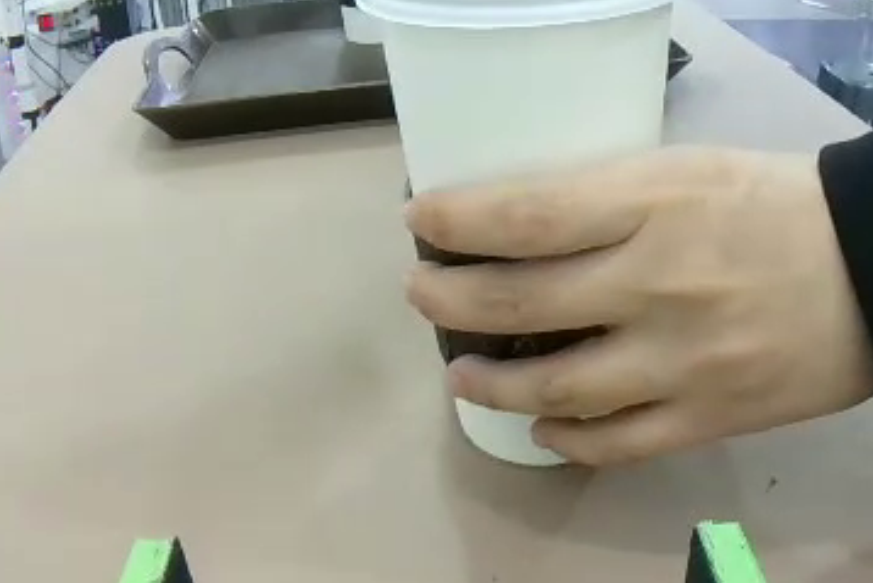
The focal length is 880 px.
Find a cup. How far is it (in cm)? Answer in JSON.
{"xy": [523, 18], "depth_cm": 20.0}
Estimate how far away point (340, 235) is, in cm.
43.6
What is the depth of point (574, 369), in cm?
23.7
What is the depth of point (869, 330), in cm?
21.6
